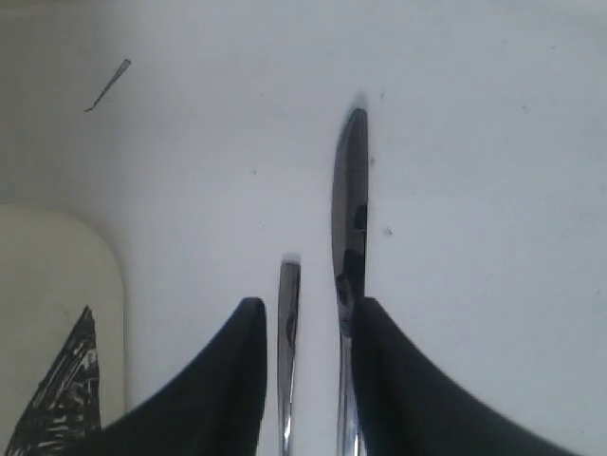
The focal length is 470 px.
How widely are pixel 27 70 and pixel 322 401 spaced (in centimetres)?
24.5

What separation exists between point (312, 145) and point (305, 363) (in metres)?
0.108

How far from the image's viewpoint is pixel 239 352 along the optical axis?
88mm

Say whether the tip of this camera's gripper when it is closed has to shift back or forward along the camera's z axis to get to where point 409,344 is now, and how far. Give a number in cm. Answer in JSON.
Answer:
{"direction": "back", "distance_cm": 2.6}

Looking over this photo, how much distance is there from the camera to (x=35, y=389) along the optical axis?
0.172 metres

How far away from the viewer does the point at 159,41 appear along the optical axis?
0.255 metres

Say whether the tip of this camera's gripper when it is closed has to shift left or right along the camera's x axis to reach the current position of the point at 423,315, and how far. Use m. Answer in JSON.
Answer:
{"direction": "right", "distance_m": 0.055}

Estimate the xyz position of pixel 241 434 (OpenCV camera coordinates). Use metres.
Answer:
(-0.011, 0.040, 0.082)

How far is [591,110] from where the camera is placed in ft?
0.684

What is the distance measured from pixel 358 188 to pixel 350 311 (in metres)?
0.059

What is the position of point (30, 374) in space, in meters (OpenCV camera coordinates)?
(-0.098, 0.060, 0.170)

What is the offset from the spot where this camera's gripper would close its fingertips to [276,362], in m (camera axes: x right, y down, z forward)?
(-0.015, 0.046, 0.115)

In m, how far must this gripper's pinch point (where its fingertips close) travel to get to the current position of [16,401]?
0.114

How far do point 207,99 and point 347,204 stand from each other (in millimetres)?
96

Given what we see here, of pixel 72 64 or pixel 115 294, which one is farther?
pixel 72 64

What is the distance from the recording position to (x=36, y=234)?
18.9 cm

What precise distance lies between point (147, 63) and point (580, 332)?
250 millimetres

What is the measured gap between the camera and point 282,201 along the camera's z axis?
23.7cm

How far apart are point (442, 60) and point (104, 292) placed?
193 millimetres

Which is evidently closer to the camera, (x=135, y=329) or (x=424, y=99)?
(x=424, y=99)

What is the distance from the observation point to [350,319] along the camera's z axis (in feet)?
0.735

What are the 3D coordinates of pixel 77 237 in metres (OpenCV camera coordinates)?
(-0.102, 0.014, 0.213)

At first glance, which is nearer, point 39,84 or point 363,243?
point 363,243

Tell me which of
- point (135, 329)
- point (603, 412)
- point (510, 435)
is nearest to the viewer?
point (510, 435)

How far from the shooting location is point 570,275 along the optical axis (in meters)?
0.207

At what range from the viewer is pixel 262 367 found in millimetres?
107

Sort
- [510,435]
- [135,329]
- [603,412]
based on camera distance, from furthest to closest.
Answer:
[135,329] → [603,412] → [510,435]
